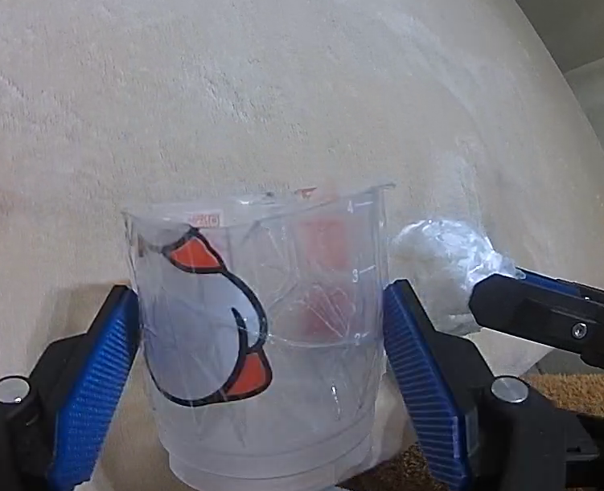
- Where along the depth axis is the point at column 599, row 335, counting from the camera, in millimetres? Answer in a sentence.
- The camera is separated from the point at column 599, row 335 by 138mm.
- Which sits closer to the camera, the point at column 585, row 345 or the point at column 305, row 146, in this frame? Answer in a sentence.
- Of the point at column 585, row 345 and the point at column 305, row 146, the camera is closer to the point at column 585, row 345.
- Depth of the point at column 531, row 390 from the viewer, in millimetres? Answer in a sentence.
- The depth of the point at column 531, row 390 is 80mm.
